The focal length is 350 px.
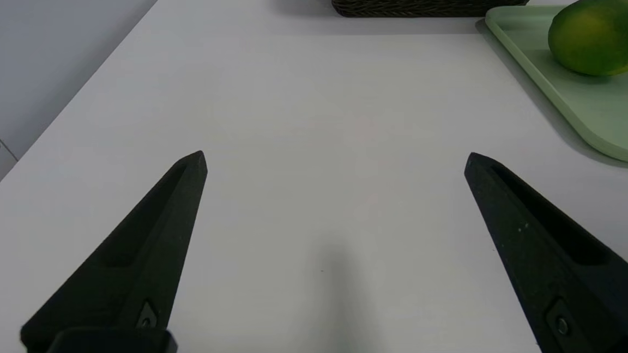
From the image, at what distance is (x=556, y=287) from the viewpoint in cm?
7.8

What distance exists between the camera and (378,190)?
0.772 feet

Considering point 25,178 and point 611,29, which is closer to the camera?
point 25,178

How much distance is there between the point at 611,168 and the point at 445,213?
13.2cm

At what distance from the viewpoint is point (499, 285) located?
187 millimetres

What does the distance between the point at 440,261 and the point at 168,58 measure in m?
0.34

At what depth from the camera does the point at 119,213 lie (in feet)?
0.74

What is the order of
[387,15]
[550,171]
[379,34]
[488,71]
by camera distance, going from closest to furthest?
[550,171] → [488,71] → [379,34] → [387,15]

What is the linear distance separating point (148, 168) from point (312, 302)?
0.515 feet

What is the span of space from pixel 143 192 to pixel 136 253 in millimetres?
180

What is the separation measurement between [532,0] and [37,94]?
60.8cm

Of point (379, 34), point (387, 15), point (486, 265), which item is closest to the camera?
point (486, 265)

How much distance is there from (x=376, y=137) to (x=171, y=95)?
7.56 inches

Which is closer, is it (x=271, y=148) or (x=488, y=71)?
(x=271, y=148)

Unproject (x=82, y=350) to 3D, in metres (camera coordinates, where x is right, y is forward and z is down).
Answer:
(-0.037, 0.056, 0.028)

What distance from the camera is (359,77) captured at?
0.34 metres

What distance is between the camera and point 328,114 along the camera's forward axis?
297mm

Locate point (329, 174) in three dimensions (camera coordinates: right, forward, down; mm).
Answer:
(11, 247, -2)

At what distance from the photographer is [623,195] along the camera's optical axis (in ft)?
0.75

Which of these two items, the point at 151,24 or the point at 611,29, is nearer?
the point at 611,29

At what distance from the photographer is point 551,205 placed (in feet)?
0.30

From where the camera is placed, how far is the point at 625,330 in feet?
0.20

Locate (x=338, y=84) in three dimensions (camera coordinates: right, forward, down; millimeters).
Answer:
(23, 328, -86)
